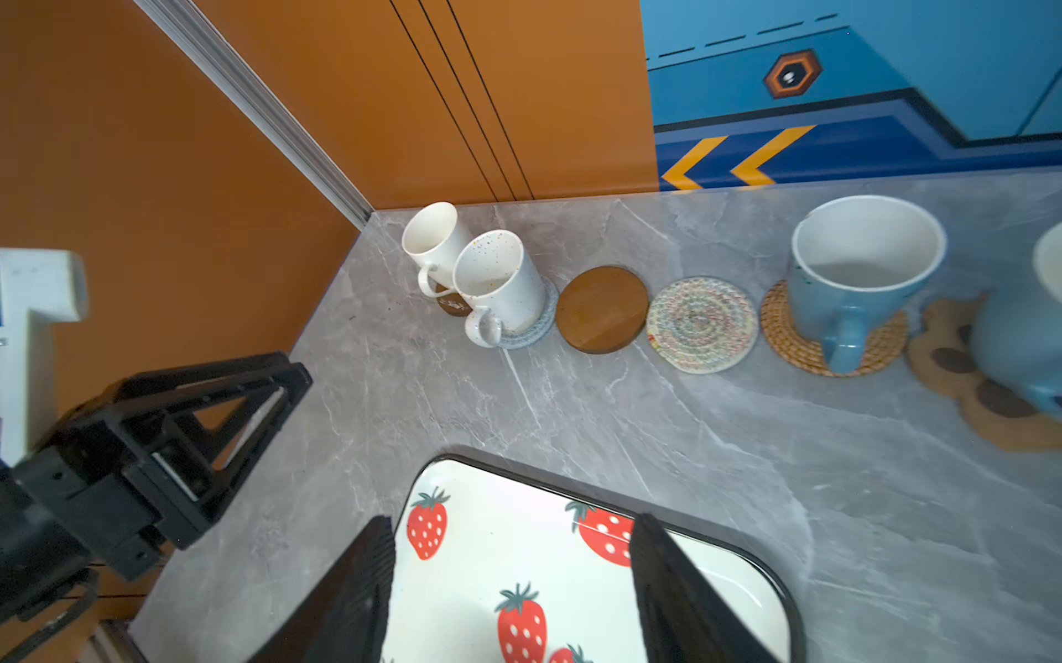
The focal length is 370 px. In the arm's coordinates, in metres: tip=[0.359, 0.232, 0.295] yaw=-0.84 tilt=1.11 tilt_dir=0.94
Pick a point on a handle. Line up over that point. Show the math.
Handle: pixel (846, 337)
Spot straight below the gripper: (648, 571)
Offset right in the image ≈ 0.166 m
Offset up in the image ≈ 0.120 m
Image right, in the arm's axes = (cos(yaw), sin(yaw)) = (cos(-0.84), sin(-0.84)) = (0.667, -0.745)
Image up, in the arm's axes = (-sin(yaw), cos(yaw)) = (0.745, 0.667)
Move = offset right · image right + offset up · image up = 0.166 · (0.667, -0.745) + 0.120 · (0.745, 0.667) = (0.200, -0.044) m
Target = tip + move = (0.359, 0.232) + (0.200, -0.044) = (0.559, 0.188) m
Length of the move = √(0.200² + (-0.044)²) = 0.205 m
Lined up already (within 0.02 m)? 0.205 ≥ 0.02, so no
